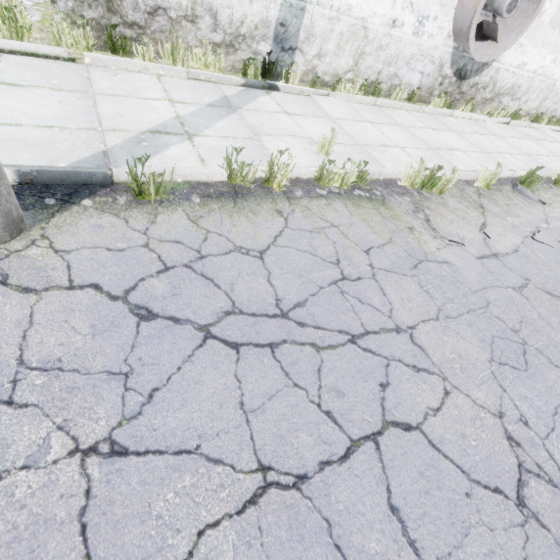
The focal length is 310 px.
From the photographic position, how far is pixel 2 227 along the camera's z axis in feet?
7.43

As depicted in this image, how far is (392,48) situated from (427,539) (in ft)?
29.6

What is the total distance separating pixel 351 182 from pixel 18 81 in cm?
440

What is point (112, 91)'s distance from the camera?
4.37 meters

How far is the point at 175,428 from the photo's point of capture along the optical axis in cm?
183

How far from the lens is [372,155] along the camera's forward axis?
5.32 metres

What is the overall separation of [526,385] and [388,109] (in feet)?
23.1

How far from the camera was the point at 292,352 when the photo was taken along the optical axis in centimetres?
235

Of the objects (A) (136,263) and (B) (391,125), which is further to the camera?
(B) (391,125)

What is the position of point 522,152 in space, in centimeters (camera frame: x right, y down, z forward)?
(654, -345, 822)

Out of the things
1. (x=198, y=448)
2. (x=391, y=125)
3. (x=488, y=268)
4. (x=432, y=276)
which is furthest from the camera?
(x=391, y=125)

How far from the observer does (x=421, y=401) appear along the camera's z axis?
2.35 m

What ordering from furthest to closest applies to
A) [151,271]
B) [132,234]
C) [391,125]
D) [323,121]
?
1. [391,125]
2. [323,121]
3. [132,234]
4. [151,271]

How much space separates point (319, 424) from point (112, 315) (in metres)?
1.58

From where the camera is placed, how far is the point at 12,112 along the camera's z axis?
3445mm

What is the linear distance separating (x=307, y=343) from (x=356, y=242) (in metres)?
1.54

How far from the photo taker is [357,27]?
21.6 feet

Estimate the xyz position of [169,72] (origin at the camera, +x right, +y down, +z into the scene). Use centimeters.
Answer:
(-184, -347, 523)

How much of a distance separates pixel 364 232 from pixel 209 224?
1.80 m

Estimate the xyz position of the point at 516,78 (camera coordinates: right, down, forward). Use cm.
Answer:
(759, -646, 975)

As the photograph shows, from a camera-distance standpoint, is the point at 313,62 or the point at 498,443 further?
the point at 313,62

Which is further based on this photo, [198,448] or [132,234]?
[132,234]

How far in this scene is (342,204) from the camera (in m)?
3.96
